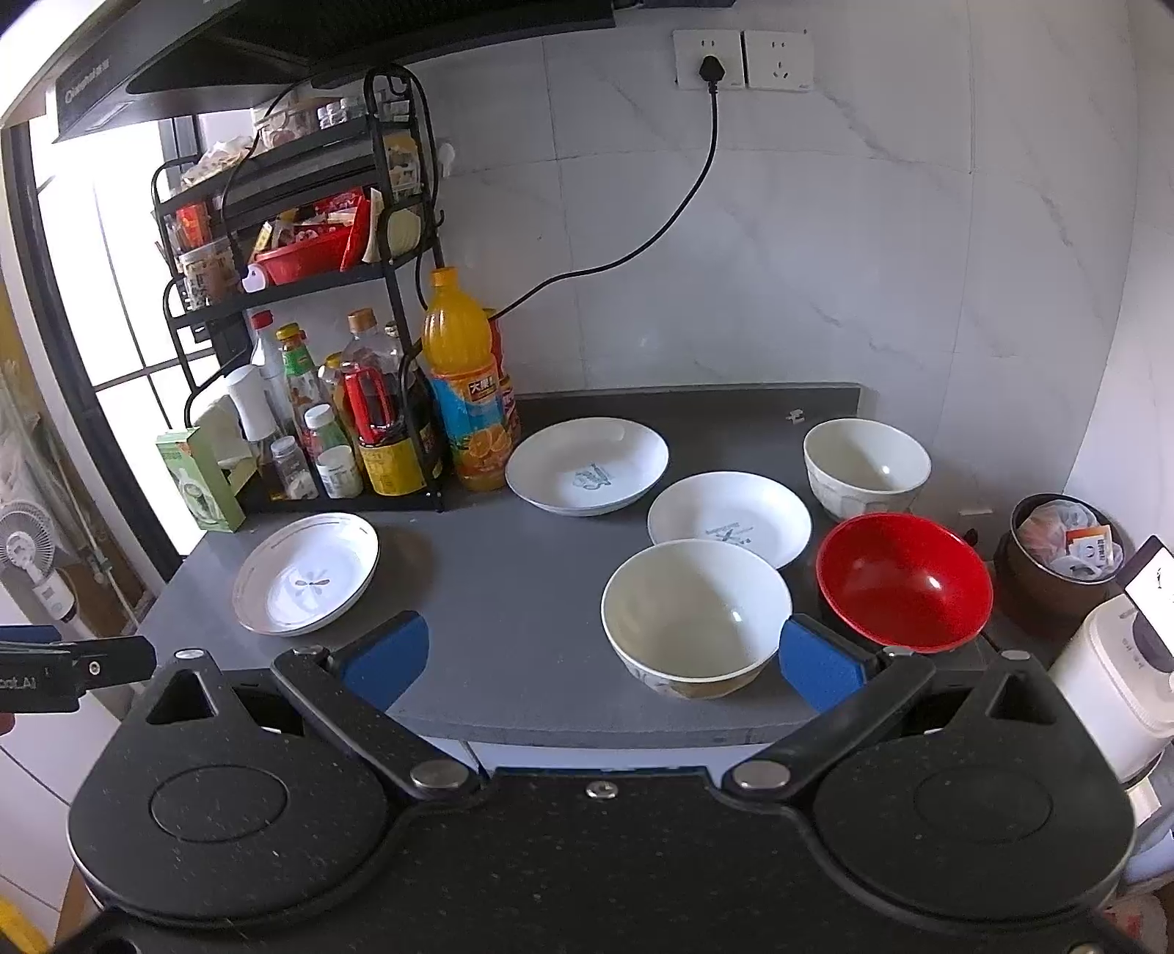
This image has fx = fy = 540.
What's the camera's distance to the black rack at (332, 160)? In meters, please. The camera is 0.60 m from the black rack at (332, 160).
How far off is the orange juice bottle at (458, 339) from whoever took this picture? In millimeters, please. It's roughly 615 mm from the lens.
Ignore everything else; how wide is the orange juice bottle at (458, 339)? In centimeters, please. Something like 8 cm.
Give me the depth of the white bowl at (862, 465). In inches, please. The white bowl at (862, 465) sits about 26 in away.
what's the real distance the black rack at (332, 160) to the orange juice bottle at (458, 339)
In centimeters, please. Just about 36 cm.
